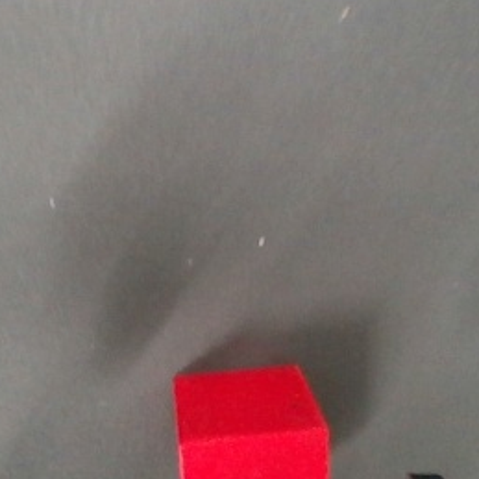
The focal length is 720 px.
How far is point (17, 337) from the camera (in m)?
0.187
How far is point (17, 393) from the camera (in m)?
0.191
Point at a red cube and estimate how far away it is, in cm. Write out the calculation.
Position in the image: (254, 441)
Edges: (179, 472), (327, 461)
Apparent size = sqrt((327 - 179)^2 + (472 - 461)^2) = 148 px
Actual size ≈ 3.4 cm
Distance from the camera = focal length * actual size / apparent size = 720 * 3.4 / 148 = 16.5 cm
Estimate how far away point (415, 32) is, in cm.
17.8
